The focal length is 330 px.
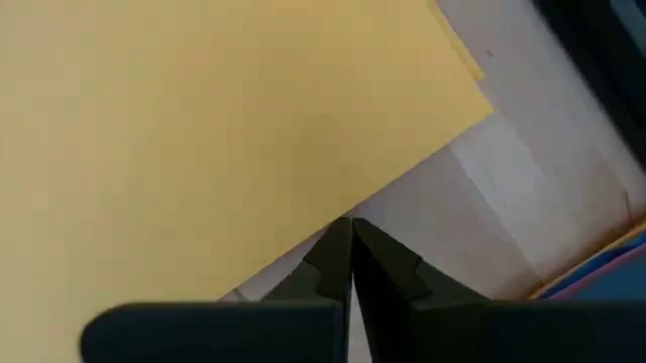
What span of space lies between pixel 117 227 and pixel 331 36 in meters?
0.098

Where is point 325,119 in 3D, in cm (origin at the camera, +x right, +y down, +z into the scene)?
(0.1, -2.2, 11.3)

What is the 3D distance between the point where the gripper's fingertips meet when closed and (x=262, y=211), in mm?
33

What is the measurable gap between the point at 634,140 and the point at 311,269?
0.431ft

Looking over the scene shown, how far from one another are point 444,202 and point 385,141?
0.031 m

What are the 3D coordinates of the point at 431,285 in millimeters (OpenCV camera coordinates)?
(21, 20, 63)

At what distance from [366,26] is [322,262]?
83 millimetres

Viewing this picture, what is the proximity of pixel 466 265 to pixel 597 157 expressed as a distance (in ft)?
0.204

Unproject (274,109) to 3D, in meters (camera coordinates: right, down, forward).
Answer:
(-0.016, -0.025, 0.112)

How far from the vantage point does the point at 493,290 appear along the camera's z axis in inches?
4.71

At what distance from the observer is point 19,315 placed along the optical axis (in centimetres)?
11.2

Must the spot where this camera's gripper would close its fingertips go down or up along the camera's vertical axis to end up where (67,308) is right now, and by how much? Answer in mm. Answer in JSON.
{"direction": "down", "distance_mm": 25}

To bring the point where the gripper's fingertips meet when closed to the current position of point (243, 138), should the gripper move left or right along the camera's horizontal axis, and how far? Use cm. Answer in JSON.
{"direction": "left", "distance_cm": 3.7}

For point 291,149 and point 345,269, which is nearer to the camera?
point 345,269

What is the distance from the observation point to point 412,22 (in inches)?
4.45

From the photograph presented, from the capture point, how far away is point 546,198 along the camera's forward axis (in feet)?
0.390

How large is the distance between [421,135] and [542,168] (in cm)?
4.7

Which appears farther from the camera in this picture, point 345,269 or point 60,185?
point 60,185

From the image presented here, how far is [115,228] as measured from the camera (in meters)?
0.112

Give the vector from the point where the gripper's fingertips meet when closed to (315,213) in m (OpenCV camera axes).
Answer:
(-0.013, -0.008, 0.006)

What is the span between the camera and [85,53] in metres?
0.108

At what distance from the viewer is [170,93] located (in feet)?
0.362

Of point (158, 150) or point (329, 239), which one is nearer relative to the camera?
point (329, 239)

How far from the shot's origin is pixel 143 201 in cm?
11.2

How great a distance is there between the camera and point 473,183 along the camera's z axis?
0.117 meters
